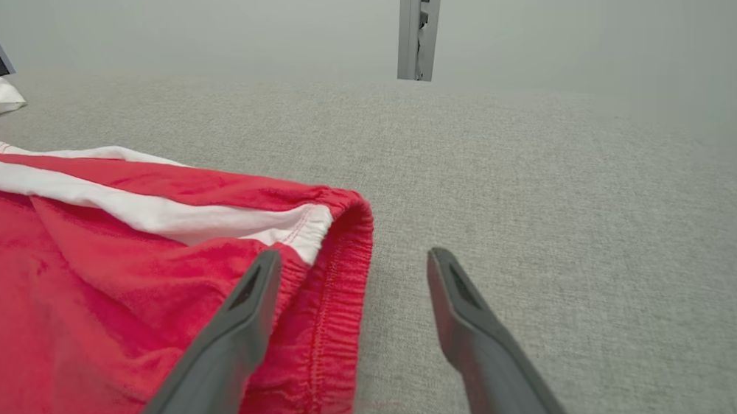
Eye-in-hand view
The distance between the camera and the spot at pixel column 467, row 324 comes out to 83mm.
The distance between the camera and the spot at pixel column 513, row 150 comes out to 263mm.
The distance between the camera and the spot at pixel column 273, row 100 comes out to 325mm.
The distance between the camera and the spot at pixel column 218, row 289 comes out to 137mm.
